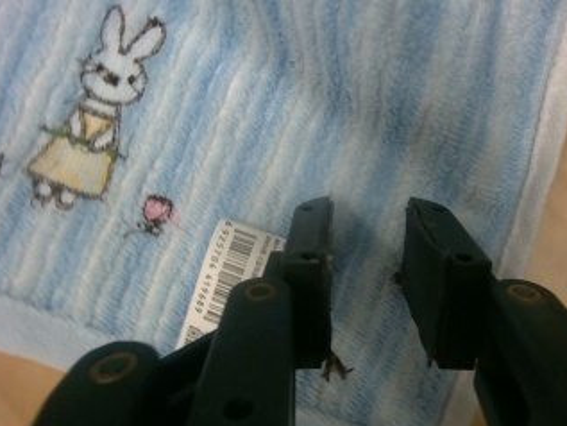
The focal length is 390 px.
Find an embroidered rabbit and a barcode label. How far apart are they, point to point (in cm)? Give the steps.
Embroidered rabbit: pixel (70, 167), depth: about 11.4 cm
Barcode label: pixel (240, 247), depth: about 10.9 cm
Offset in the image plane: about 5.7 cm
Depth offset = 11.4 - 10.9 = 0.5 cm
Straight-line distance = sqrt(offset in the image plane^2 + depth offset^2) = sqrt(5.7^2 + 0.5^2) = 5.7 cm
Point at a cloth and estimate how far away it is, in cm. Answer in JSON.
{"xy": [287, 102], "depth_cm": 11.7}
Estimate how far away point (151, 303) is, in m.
0.11
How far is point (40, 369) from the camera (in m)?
0.11
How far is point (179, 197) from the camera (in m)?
0.11
